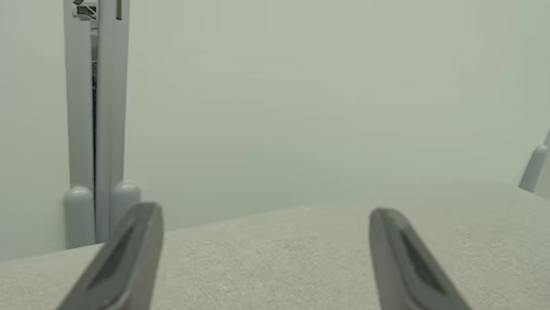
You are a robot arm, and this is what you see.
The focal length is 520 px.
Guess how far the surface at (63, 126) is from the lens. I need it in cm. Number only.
66.2
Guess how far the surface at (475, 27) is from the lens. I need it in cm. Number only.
97.6
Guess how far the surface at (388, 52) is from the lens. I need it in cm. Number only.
89.6
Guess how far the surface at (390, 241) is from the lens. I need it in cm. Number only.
9.3
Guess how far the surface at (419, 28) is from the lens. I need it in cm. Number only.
90.8
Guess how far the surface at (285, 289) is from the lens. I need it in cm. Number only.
36.5
